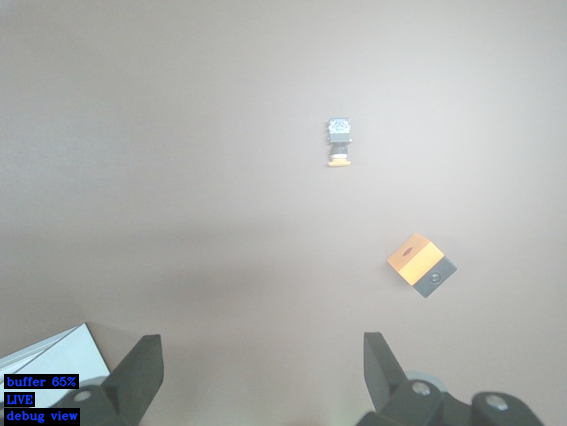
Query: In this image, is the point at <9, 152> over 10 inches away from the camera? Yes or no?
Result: yes
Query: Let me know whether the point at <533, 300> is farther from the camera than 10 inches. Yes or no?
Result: yes
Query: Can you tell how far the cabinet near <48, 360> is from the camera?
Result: I'd estimate 21.6 inches.
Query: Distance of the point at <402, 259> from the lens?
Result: Roughly 22.7 inches from the viewpoint.
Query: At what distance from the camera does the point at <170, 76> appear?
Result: 23.3 inches.
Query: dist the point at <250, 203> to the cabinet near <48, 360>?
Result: The distance is about 16.3 inches.
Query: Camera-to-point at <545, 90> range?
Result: Depth: 22.4 inches.
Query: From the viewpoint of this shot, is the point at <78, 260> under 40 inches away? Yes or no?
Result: yes
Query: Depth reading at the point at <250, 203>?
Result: I'd estimate 24.4 inches.
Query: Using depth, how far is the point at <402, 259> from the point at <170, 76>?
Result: Estimated: 19.9 inches.
